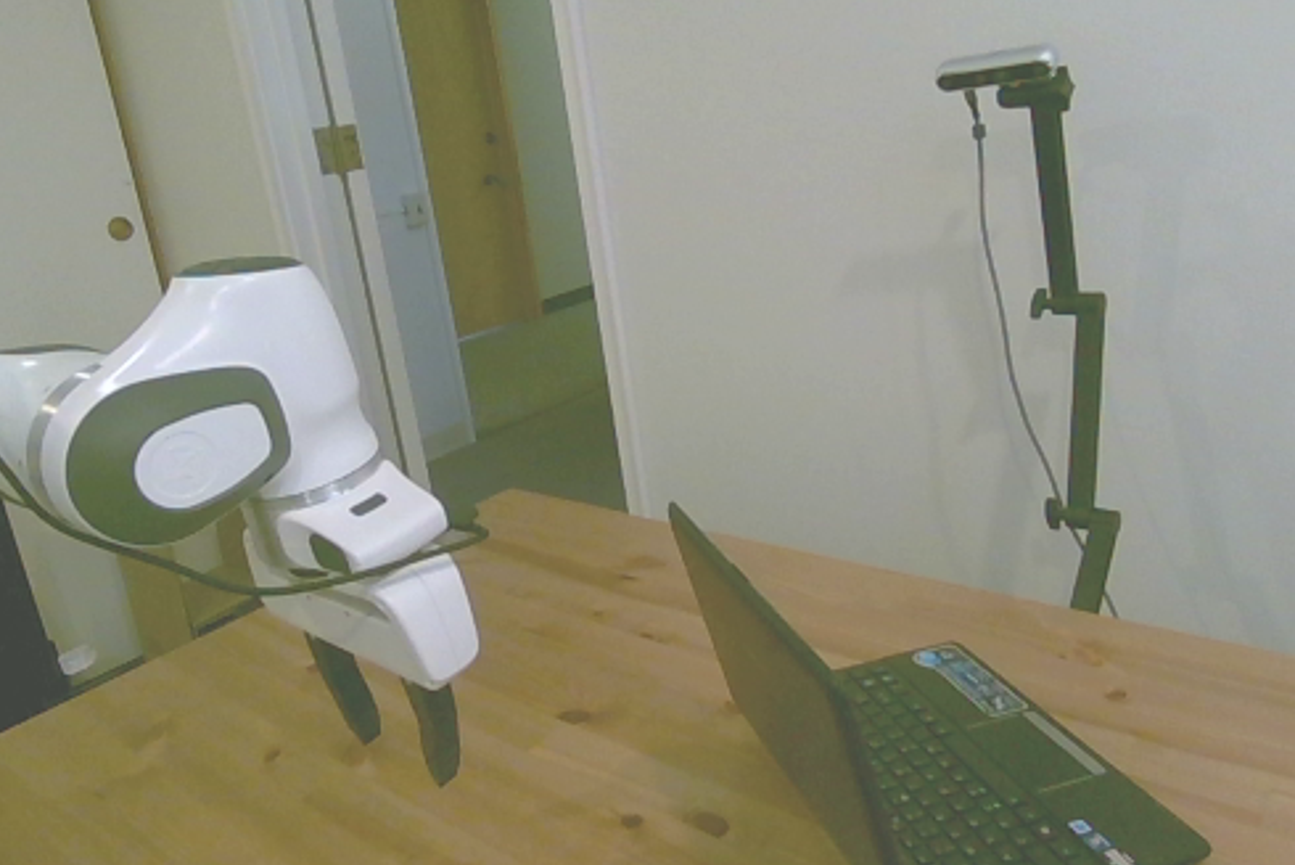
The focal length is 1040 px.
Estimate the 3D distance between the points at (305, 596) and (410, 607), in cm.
12.5
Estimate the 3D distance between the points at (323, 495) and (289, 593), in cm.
12.5
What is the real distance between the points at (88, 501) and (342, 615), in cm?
18.4
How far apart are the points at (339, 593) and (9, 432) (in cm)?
20.1
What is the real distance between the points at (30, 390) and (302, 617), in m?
0.224
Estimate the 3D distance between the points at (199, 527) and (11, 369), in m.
0.149
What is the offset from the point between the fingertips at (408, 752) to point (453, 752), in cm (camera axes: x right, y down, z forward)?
3.8, -1.2, -3.4
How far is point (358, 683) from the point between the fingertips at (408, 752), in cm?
5.9
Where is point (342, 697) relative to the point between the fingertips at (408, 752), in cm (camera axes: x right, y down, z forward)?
-4.7, -3.6, 0.6
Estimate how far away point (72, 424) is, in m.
0.507
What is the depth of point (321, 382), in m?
0.589
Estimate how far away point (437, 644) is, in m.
0.596
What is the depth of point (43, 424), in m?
0.524
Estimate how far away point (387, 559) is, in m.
0.580
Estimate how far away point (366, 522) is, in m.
0.591
